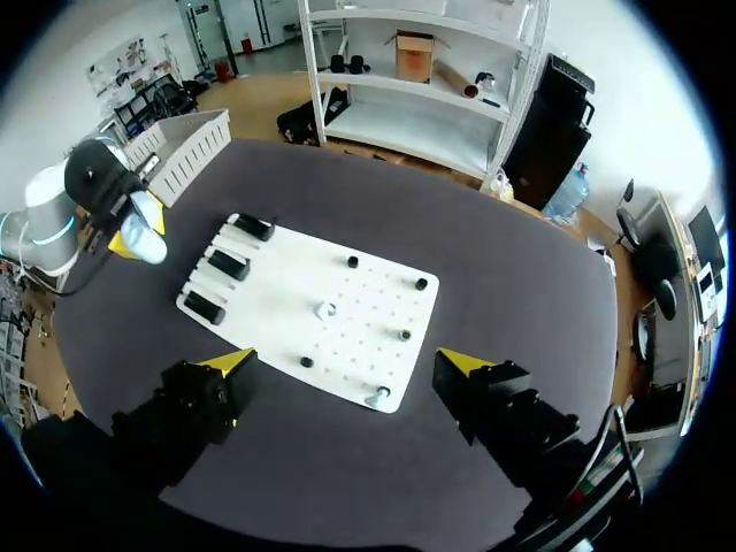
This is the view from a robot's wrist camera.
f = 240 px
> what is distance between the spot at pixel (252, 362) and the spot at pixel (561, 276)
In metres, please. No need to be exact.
0.40 metres
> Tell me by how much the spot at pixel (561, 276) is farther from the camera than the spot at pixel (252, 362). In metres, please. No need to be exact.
0.18 metres
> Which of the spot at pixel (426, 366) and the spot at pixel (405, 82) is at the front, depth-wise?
the spot at pixel (426, 366)
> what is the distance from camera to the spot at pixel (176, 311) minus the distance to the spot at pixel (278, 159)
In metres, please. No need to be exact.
-0.13 metres
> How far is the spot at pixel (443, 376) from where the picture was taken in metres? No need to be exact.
0.09 metres
